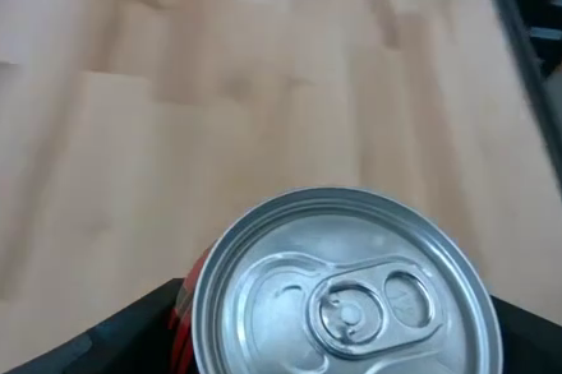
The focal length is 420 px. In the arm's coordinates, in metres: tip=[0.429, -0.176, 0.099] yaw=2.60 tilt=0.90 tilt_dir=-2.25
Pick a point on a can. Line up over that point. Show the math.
Can: pixel (346, 338)
Spot straight below the gripper: (316, 298)
Offset right in the image ≈ -0.003 m
Offset up in the image ≈ -0.018 m
Image right, in the arm's axes = (cos(yaw), sin(yaw)) = (cos(2.60), sin(2.60)) = (-0.857, 0.516)
Image up, in the arm's axes = (-sin(yaw), cos(yaw)) = (-0.516, -0.857)
Move = offset right × image right + offset up × image up = -0.003 × (-0.857, 0.516) + (-0.018) × (-0.516, -0.857) = (0.012, 0.014) m
Goal = tip + move = (0.429, -0.176) + (0.012, 0.014) = (0.441, -0.162) m
Distance to move = √(0.012² + 0.014²) = 0.018 m
Already lined up (within 0.02 m)? 0.018 < 0.02, so yes
